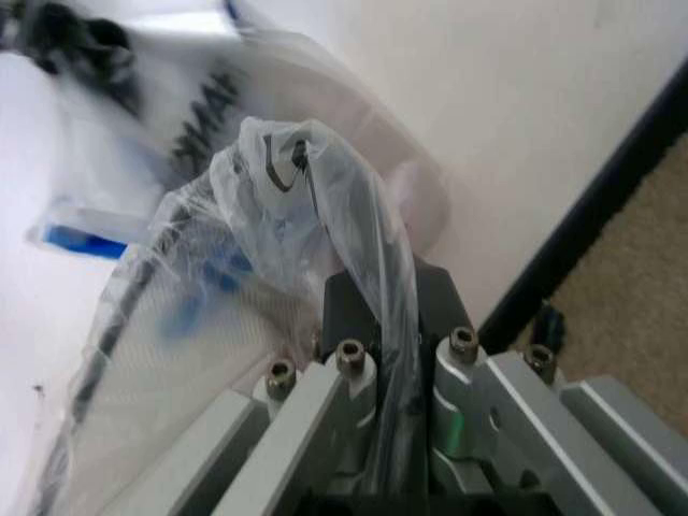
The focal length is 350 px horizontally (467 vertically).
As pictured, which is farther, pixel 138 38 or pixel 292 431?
pixel 138 38

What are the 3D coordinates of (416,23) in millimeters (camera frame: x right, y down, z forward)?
(75, -177, 345)

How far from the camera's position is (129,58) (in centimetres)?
31.1

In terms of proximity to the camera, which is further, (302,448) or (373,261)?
(373,261)

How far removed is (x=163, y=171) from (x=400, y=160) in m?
0.25

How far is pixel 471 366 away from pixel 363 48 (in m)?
0.31

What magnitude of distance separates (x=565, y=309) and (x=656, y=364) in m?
0.10

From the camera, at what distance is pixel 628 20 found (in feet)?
1.17

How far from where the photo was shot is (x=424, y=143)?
0.38m

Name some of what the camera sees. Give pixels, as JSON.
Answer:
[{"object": "garbage bag", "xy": [323, 235]}]

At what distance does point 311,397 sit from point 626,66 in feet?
1.53

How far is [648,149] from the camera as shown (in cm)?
39.6

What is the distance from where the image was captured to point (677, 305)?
34.3 centimetres

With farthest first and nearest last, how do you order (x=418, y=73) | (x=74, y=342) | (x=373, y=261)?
(x=74, y=342)
(x=418, y=73)
(x=373, y=261)

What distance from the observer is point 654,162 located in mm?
401

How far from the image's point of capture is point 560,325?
1.422ft

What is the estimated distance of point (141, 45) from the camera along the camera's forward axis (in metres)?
0.31

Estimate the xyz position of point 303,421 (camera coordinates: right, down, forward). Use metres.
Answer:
(-0.007, 0.024, 0.070)
